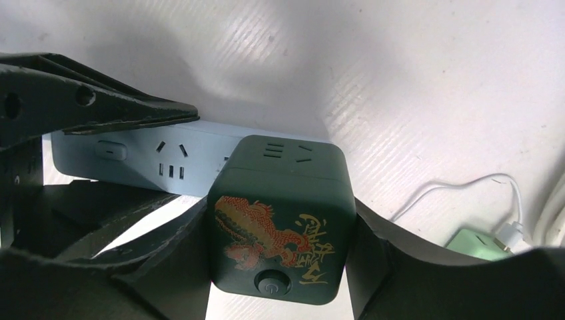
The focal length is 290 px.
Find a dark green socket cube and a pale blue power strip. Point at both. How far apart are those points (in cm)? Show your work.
Dark green socket cube: pixel (281, 215), depth ≈ 10.4 cm
Pale blue power strip: pixel (169, 158), depth ≈ 17.0 cm
Difference in the image plane ≈ 7.0 cm
Depth difference = 17.0 − 10.4 = 6.6 cm
Straight-line distance = √(difference in the image plane² + depth difference²) = √(7.0² + 6.6²) = 9.6 cm
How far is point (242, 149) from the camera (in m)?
0.130
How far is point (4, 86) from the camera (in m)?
0.090
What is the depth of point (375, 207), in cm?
22.0
